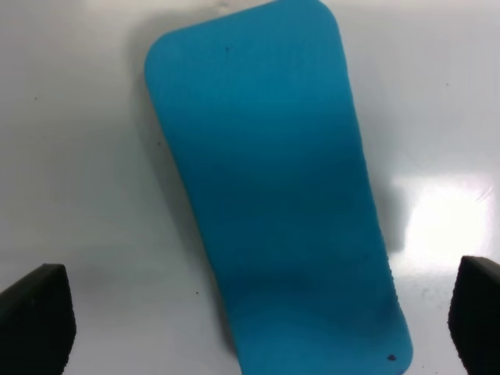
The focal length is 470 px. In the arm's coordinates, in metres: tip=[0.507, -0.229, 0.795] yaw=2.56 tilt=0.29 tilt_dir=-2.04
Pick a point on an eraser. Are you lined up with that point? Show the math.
Eraser: pixel (273, 196)
Going straight down, the gripper lands at: (259, 274)
Error right in the picture ≈ 0.003 m
Error up in the picture ≈ 0.024 m
Picture right, in the arm's axes = (cos(yaw), sin(yaw)) = (cos(2.56), sin(2.56)) = (-0.836, 0.549)
Picture up, in the arm's axes = (-sin(yaw), cos(yaw)) = (-0.549, -0.836)
Move = error right × picture right + error up × picture up = 0.003 × (-0.836, 0.549) + 0.024 × (-0.549, -0.836) = (-0.016, -0.018) m
Target = tip + move = (0.507, -0.229) + (-0.016, -0.018) = (0.491, -0.247) m
Length of the move = √((-0.016)² + (-0.018)²) = 0.024 m
Lined up (within 0.02 m)? 0.024 ≥ 0.02, so no
